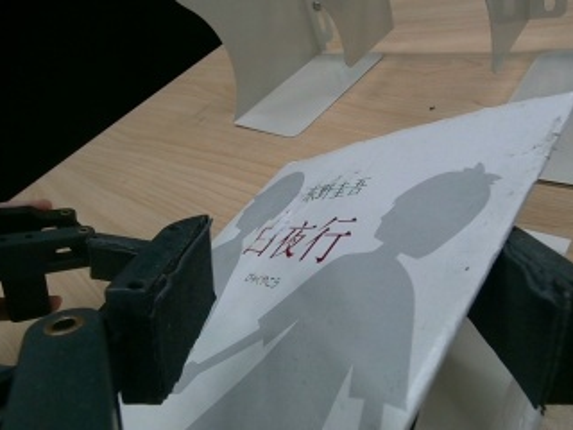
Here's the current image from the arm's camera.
farther target (point <264, 232>, point <410, 36>): point <410, 36>
point <235, 131> observed depth: 366 millimetres
depth of point <545, 67>: 255 millimetres
camera depth of point <505, 378>: 140 millimetres
point <505, 378> to point <410, 36> straight line: 329 millimetres
greater camera distance (point <156, 382>, point <453, 400>): point <453, 400>
estimated 3D distance, point <235, 131> to point <545, 67>: 250 millimetres
